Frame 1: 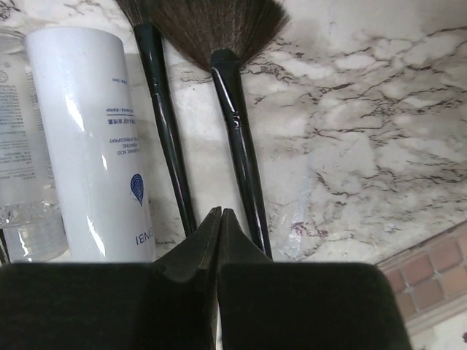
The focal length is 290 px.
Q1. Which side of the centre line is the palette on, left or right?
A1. right

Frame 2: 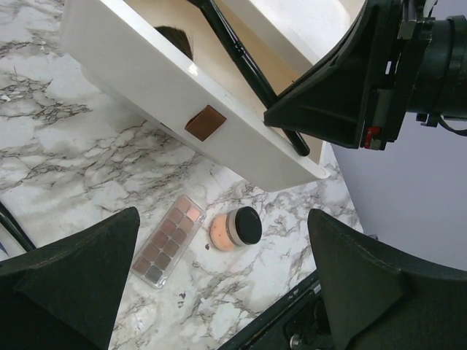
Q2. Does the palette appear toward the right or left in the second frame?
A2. left

